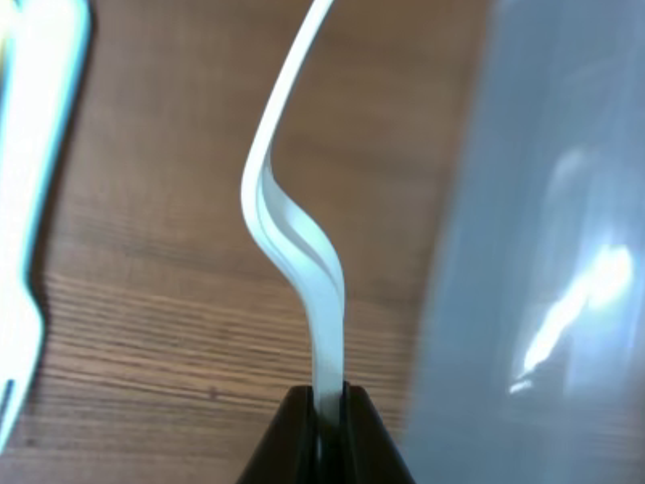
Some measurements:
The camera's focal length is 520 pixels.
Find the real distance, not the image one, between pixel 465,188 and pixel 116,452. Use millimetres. roughly 170 mm
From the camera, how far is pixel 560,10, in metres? roughly 0.230 m
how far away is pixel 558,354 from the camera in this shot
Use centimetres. roughly 23.5 cm
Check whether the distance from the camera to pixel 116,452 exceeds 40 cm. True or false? false
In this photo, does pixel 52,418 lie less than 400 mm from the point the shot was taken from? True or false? true
